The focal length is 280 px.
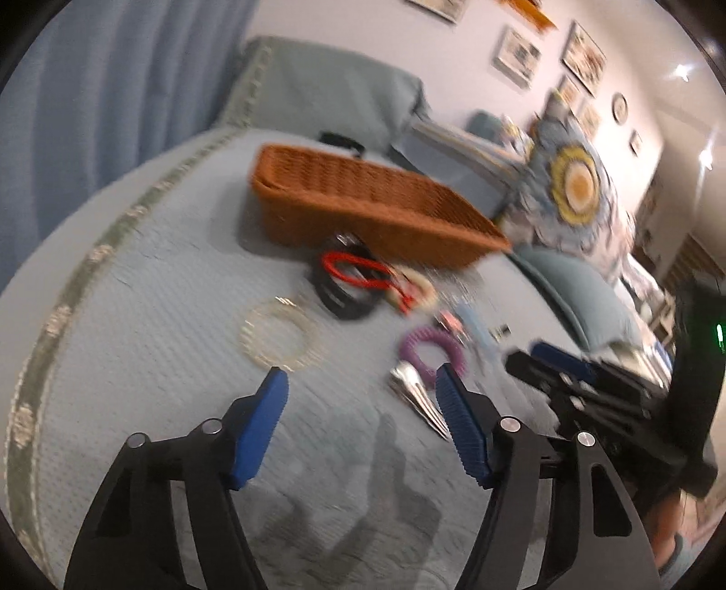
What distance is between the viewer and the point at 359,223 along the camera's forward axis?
8.92 inches

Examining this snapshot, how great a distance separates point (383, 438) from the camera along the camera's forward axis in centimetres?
14.1

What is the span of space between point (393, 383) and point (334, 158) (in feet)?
1.001

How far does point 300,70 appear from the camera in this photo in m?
0.836

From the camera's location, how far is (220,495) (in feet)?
0.151

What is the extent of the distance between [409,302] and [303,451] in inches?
5.76

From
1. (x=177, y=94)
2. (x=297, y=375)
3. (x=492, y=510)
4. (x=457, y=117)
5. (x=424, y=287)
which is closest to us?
(x=492, y=510)

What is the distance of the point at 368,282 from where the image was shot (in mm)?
194

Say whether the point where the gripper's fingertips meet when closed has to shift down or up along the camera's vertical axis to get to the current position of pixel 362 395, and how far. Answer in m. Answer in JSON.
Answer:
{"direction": "down", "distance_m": 0.022}

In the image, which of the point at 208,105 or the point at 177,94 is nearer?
the point at 177,94

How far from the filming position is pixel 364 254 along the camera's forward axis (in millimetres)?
227

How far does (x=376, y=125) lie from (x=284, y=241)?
1.064m

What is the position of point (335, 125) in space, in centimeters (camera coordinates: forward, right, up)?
(99.4, -11.2, 72.8)

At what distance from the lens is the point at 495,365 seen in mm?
216

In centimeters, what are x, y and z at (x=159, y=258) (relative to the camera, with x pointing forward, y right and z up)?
(18.6, -17.0, 3.6)

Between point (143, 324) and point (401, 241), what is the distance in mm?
227

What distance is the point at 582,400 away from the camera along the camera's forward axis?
0.107 metres

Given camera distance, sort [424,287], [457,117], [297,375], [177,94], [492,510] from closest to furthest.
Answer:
[492,510] → [297,375] → [424,287] → [177,94] → [457,117]

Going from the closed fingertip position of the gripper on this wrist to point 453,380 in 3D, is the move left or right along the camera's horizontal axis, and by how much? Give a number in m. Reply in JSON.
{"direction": "right", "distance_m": 0.036}

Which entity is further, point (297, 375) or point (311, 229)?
point (311, 229)

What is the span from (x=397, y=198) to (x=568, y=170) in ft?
1.263

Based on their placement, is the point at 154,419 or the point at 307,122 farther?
the point at 307,122

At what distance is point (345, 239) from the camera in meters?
0.211

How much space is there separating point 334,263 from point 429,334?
90 millimetres

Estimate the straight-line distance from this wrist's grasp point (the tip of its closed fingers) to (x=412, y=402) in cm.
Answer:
5.5

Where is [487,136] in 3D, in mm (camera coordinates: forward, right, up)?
(1185, 658, 865)

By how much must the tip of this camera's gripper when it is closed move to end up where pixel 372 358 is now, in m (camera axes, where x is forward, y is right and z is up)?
(0.053, 0.007, -0.004)
